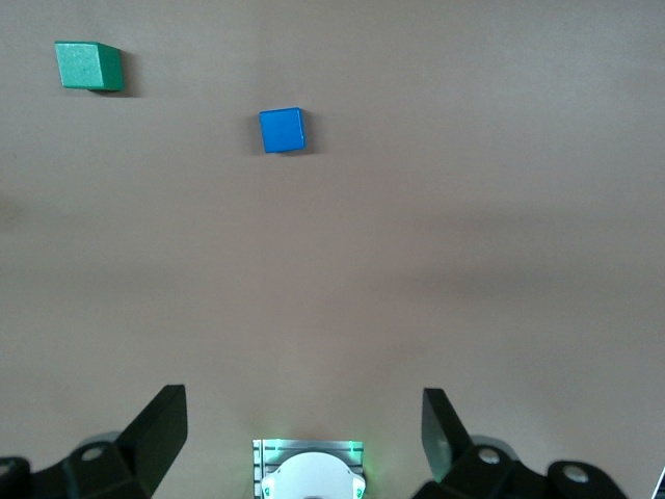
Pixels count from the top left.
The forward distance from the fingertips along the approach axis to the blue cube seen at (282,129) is 13.9 inches.
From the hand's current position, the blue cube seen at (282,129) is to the left.
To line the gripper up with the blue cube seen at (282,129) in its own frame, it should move 2.0 inches left and 6.7 inches up.
